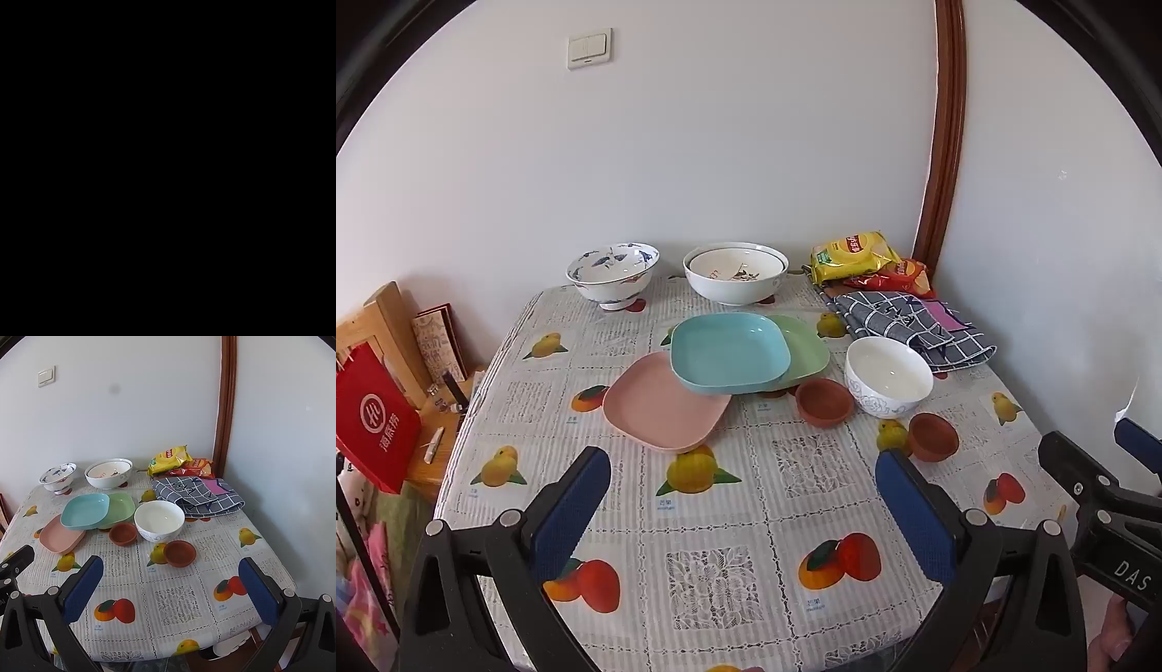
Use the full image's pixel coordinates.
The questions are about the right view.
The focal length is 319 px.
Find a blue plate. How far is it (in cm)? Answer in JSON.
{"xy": [730, 352], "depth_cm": 41.3}
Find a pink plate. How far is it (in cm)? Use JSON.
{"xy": [662, 408], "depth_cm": 37.5}
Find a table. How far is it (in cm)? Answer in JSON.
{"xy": [719, 580], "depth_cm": 23.3}
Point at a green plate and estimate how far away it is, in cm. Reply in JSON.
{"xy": [809, 349], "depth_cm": 47.2}
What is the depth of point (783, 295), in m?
0.615
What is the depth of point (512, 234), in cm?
53.1
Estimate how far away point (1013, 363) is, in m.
0.516
